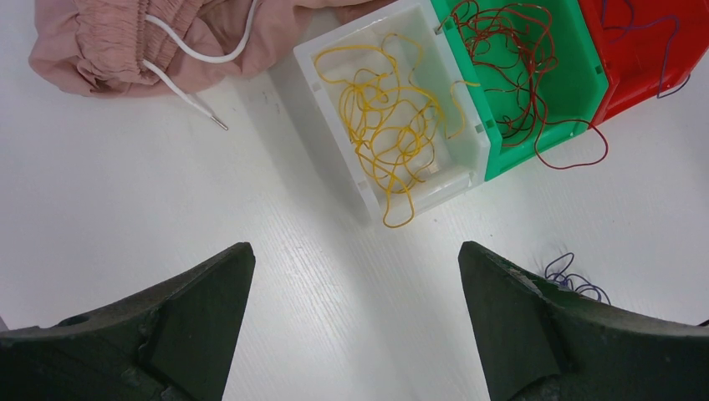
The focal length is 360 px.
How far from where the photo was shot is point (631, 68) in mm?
398

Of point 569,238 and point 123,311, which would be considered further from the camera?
point 569,238

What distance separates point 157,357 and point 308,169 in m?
0.304

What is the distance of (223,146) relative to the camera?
363 millimetres

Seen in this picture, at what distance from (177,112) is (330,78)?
15.5 centimetres

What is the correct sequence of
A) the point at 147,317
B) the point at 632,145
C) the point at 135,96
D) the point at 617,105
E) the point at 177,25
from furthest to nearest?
the point at 632,145 → the point at 617,105 → the point at 135,96 → the point at 177,25 → the point at 147,317

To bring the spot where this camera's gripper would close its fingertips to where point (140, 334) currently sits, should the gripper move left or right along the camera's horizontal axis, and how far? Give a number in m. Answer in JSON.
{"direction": "left", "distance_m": 0.042}

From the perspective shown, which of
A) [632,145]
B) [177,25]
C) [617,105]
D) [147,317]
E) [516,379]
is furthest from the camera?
[632,145]

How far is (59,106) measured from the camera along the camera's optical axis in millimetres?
342

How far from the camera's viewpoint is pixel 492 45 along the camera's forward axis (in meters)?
0.373

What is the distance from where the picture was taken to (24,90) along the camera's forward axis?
1.105ft

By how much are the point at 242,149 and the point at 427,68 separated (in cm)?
19.7

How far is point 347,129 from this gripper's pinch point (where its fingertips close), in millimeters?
239

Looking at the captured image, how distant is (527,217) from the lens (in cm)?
40.6

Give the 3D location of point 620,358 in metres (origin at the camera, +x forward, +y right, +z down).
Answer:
(0.057, 0.041, 0.025)

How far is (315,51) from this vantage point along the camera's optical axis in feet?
0.948

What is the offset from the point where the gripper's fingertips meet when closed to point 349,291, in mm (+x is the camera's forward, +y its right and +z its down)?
(242, -10, 79)

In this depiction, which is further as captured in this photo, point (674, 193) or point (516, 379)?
point (674, 193)

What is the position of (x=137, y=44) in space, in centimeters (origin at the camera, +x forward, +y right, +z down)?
(29.4, -18.3, -12.9)

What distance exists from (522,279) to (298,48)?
0.256m

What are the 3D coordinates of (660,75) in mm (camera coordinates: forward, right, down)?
(364, 306, -128)

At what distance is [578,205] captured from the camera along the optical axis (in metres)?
0.412

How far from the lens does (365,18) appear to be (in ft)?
0.957

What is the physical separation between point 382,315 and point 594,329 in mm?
351

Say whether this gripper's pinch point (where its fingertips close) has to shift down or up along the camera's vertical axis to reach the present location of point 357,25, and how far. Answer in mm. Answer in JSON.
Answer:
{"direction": "up", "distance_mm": 161}

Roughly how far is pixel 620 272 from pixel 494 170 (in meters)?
0.227
